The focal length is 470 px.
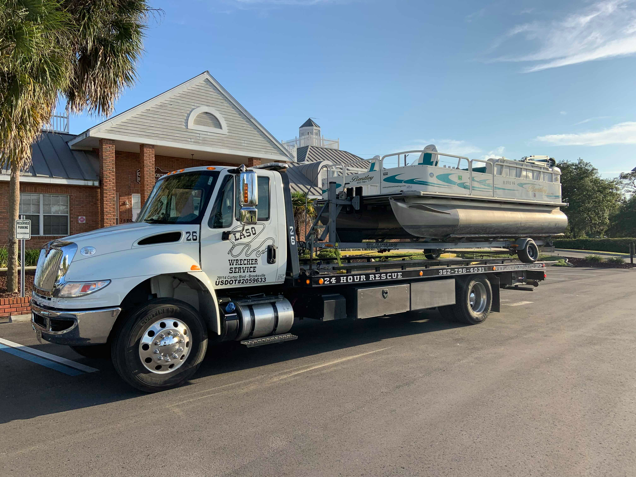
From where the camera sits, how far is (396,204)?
8.43m

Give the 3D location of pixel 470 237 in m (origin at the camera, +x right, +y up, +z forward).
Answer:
(3.13, 0.02, 9.68)

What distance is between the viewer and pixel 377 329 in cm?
894

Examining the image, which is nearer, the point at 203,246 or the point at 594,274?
the point at 203,246

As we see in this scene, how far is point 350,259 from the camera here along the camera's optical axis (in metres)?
9.80

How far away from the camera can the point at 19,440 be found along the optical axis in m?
4.14

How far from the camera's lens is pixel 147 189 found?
54.2 feet

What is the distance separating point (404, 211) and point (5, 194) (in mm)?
13811

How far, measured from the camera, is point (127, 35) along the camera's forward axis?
12.0m

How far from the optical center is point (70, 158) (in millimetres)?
17297

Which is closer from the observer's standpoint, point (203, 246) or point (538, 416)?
point (538, 416)

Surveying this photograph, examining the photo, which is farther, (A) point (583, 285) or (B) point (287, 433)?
(A) point (583, 285)

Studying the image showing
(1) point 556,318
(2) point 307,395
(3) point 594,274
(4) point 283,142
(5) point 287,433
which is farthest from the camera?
(4) point 283,142

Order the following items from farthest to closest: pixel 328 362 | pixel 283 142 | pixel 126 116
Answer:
pixel 283 142, pixel 126 116, pixel 328 362

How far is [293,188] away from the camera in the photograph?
2091 centimetres

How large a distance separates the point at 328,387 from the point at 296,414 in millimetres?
873

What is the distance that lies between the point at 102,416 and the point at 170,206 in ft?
8.62

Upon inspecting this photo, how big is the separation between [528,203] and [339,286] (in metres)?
5.67

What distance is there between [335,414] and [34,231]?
15425 millimetres

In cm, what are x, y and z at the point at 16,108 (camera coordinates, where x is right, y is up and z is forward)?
(-571, 245, 895)

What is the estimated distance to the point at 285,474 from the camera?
3.53 m

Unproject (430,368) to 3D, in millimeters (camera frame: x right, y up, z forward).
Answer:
(1500, -1740, 6297)

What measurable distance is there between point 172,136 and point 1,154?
7.92 metres
